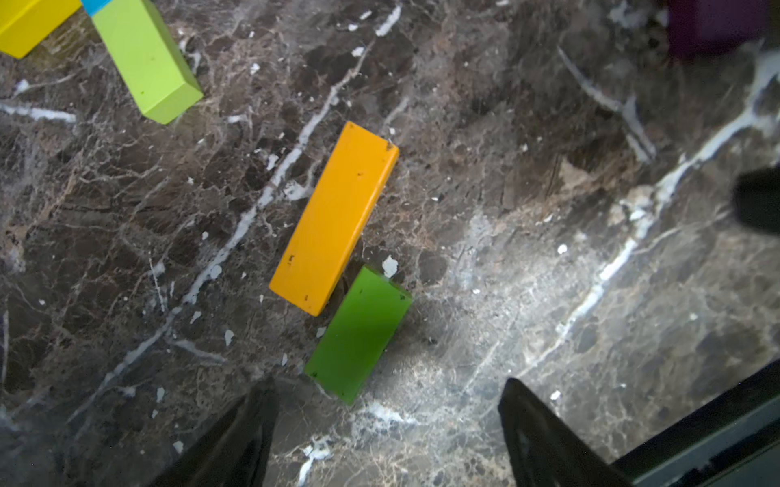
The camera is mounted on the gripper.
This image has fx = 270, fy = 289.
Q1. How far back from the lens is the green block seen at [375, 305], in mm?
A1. Approximately 136 mm.

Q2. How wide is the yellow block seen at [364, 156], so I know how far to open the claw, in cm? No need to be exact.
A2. About 3 cm.

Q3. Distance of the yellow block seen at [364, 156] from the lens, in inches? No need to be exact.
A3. Looks like 5 in.

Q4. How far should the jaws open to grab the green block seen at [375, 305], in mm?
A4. It's about 29 mm across.

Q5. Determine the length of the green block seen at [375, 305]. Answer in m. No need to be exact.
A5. close to 0.06 m

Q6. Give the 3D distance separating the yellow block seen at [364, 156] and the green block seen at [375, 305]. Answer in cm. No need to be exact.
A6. That's roughly 7 cm.

